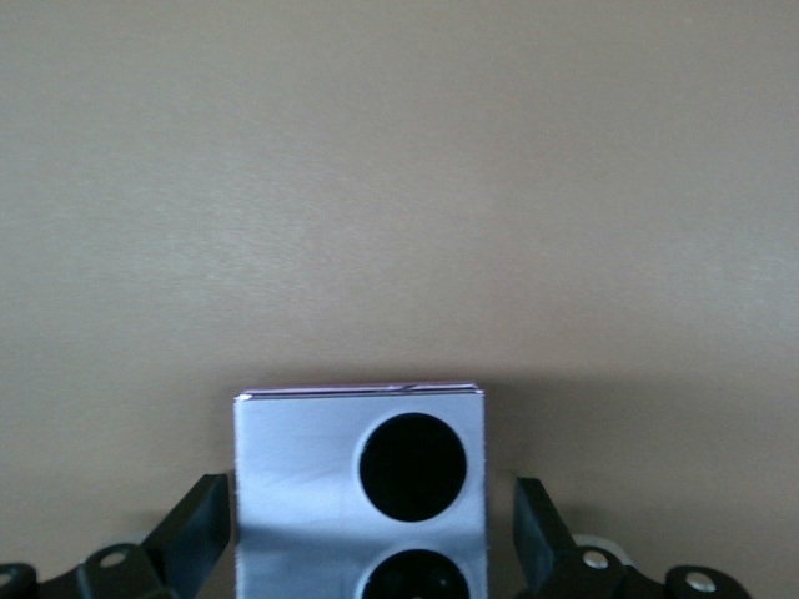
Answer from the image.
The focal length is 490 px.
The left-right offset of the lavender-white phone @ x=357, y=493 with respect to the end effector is 0.2 cm to the left.
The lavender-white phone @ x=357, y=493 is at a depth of 13.1 cm.
